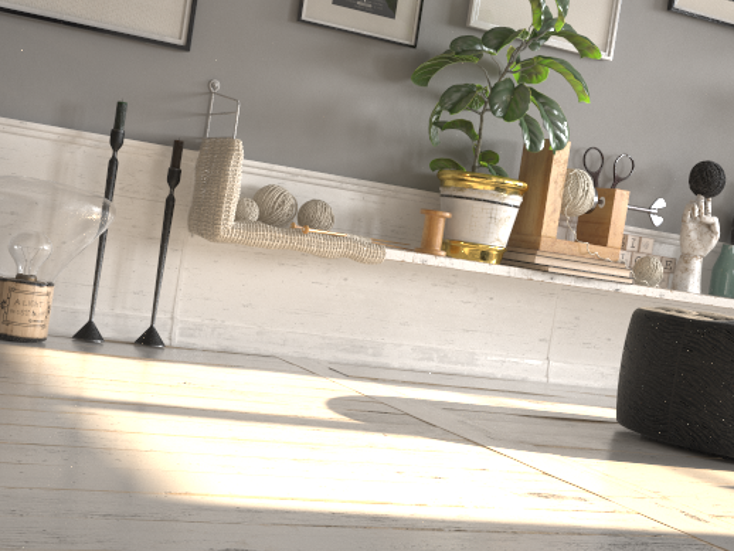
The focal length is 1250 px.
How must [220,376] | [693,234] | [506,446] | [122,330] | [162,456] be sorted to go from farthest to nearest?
[693,234], [122,330], [220,376], [506,446], [162,456]

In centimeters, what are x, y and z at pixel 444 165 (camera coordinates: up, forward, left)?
(36, 407, -25)

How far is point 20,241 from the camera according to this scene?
3.29 meters

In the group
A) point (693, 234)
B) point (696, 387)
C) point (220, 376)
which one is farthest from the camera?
point (693, 234)

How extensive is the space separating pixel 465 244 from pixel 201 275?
827 mm

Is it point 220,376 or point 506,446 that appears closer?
point 506,446

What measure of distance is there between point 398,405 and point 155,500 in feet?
4.74

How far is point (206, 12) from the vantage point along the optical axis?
3.84 meters

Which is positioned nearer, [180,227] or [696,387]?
[696,387]

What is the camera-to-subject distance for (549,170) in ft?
13.4

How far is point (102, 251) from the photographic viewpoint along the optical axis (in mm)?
3643

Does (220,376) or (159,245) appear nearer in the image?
(220,376)

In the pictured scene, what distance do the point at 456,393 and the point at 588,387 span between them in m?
0.94

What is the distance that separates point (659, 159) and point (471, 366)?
107cm

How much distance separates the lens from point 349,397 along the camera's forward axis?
10.6 ft

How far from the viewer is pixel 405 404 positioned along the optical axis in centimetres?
325

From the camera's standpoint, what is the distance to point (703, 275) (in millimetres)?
4700

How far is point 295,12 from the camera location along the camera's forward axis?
395 centimetres

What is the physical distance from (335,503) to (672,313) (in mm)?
1513

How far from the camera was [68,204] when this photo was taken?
3.26 m

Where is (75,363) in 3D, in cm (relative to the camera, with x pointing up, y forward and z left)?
(-22, 313, 72)

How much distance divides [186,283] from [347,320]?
1.83ft

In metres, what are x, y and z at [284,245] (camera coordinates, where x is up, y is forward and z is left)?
(0.09, 3.68, 0.24)
